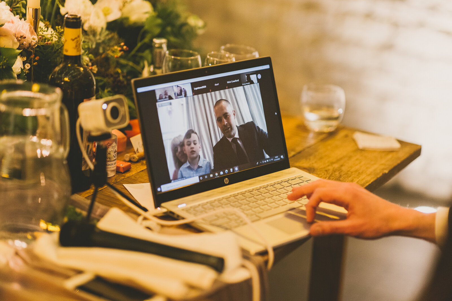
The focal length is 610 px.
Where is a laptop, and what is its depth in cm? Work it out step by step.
Position in the image: (223, 152)
Opposite edges: (166, 75), (290, 241)
Size in pixels = √((290 - 166)² + (241 - 75)²) = 207 px
Real size ≈ 34.3 cm
Distance from the camera = focal length × real size / size in pixels = 610 × 34.3 / 207 = 101.1 cm
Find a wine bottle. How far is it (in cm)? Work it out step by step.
Position in the image: (73, 97)
Opposite edges: (70, 14), (80, 190)
Size in pixels = √((80 - 70)² + (190 - 14)²) = 176 px
Real size ≈ 28.3 cm
Distance from the camera = focal length × real size / size in pixels = 610 × 28.3 / 176 = 98.1 cm
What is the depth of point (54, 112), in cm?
83.7
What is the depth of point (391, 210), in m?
0.96
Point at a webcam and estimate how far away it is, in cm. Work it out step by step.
Position in the image: (104, 114)
Opposite edges: (80, 120), (128, 109)
Size in pixels = √((128 - 80)² + (120 - 109)²) = 49 px
Real size ≈ 7.0 cm
Distance from the camera = focal length × real size / size in pixels = 610 × 7.0 / 49 = 87.1 cm
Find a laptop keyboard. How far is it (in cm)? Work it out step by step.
Position in the image: (252, 203)
Opposite edges: (184, 210), (310, 181)
Size in pixels = √((310 - 184)² + (210 - 181)²) = 129 px
Real size ≈ 20.9 cm
Distance from the camera = focal length × real size / size in pixels = 610 × 20.9 / 129 = 98.8 cm
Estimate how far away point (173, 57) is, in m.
1.20
